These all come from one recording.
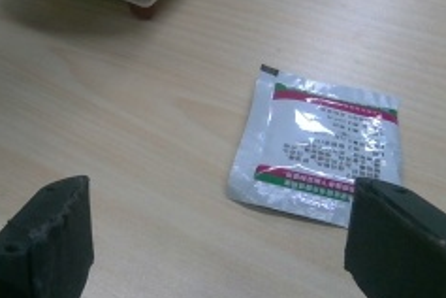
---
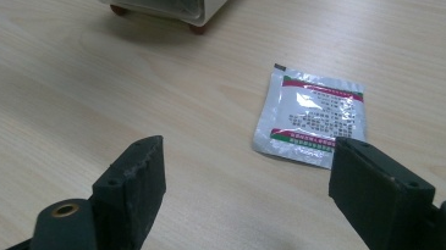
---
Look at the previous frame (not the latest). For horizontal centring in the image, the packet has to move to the left.
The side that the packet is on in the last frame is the right.
